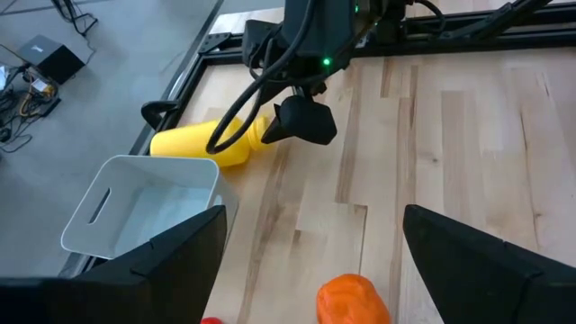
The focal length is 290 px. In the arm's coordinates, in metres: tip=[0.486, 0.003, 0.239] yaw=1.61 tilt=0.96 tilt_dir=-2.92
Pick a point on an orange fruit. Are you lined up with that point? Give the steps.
Orange fruit: at (354, 301)
Going straight down, the gripper lands at: (355, 298)
Gap right in the image ≈ -0.001 m
Gap up in the image ≈ -0.003 m
Image right, in the arm's axes = (cos(yaw), sin(yaw)) = (cos(1.61), sin(1.61)) = (-0.039, 0.999)
Image up, in the arm's axes = (-sin(yaw), cos(yaw)) = (-0.999, -0.039)
Move = gap right × image right + gap up × image up = -0.001 × (-0.039, 0.999) + (-0.003) × (-0.999, -0.039) = (0.003, -0.001) m
Goal = tip + move = (0.486, 0.003) + (0.003, -0.001) = (0.489, 0.002) m
Length of the move = √(0.003² + (-0.001)²) = 0.003 m
Lined up (within 0.02 m)? 0.003 < 0.02, so yes
